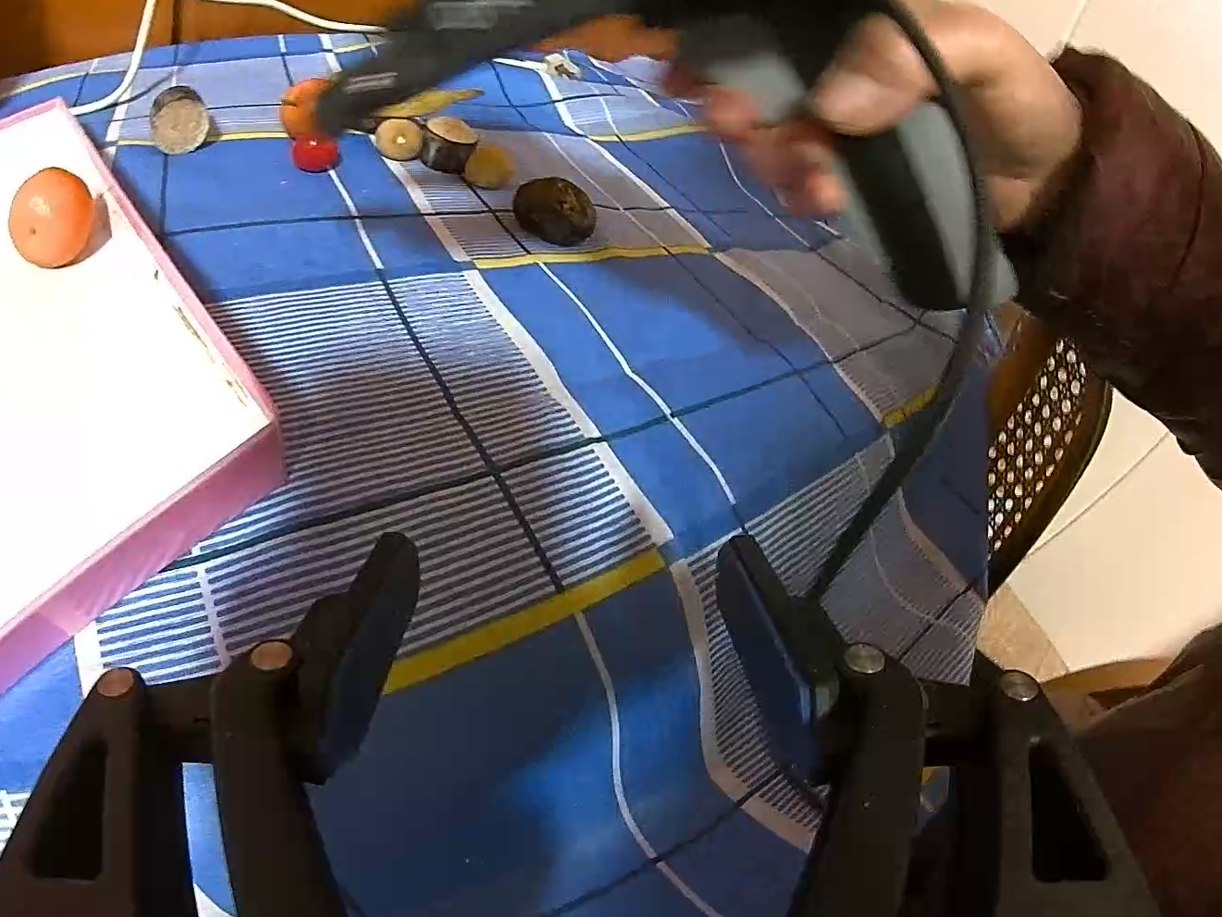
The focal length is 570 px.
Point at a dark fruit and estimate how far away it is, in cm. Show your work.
Location: (551, 207)
Edge pixels: (517, 190), (594, 229)
Size in the image = √((594 − 517)² + (229 − 190)²) = 86 px
Actual size ≈ 4.6 cm
Distance = focal length × actual size / size in the image = 570 × 4.6 / 86 = 30.5 cm
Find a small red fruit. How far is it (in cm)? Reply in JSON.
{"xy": [315, 154], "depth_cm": 26.5}
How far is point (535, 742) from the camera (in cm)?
12.8
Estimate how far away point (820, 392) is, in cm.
27.1
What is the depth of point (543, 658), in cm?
14.2
